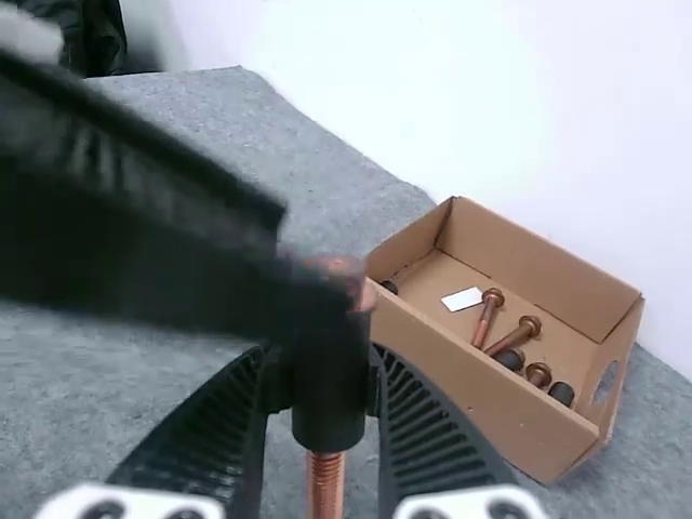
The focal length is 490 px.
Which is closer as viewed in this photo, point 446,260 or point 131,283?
point 131,283

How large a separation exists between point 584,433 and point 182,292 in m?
0.283

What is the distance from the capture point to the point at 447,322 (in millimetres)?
426

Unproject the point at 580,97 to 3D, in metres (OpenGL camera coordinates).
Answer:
(0.203, 0.147, -0.444)

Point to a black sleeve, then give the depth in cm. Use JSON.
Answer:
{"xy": [325, 415], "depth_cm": 12.2}

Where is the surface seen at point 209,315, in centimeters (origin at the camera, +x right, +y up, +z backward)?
(-2.6, -1.0, -8.6)

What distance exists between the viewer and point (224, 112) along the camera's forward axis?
0.627 meters

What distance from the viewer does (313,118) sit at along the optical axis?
68.3 cm

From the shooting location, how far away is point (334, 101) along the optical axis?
64.4 centimetres

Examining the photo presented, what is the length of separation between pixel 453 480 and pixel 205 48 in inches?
33.59

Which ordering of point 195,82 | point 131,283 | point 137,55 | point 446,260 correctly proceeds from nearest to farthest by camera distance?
point 131,283
point 446,260
point 195,82
point 137,55

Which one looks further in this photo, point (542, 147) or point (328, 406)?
point (542, 147)

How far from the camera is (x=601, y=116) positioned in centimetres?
43.7

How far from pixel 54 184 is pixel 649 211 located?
0.481 m

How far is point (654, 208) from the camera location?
43.4 cm

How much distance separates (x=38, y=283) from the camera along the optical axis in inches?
2.66

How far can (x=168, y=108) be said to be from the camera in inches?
23.56

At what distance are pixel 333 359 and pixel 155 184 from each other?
57 mm
